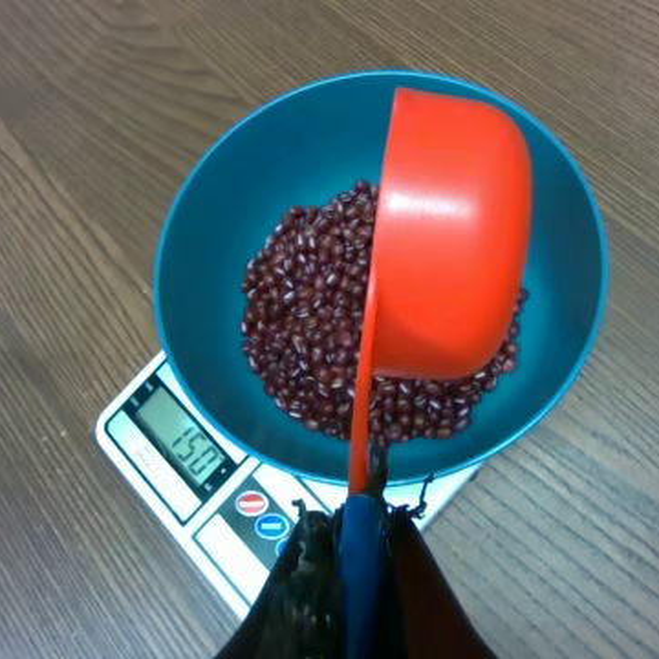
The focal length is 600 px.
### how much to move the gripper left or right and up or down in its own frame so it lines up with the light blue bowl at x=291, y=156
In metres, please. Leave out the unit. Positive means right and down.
-0.039, -0.030

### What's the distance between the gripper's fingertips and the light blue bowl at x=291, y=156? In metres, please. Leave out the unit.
0.210

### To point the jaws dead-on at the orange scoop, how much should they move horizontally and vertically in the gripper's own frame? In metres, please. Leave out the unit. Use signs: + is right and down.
0.016, -0.034

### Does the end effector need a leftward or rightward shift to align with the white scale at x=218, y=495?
left

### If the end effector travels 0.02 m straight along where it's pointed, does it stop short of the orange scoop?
Yes.

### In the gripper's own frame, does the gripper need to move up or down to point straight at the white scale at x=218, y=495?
down

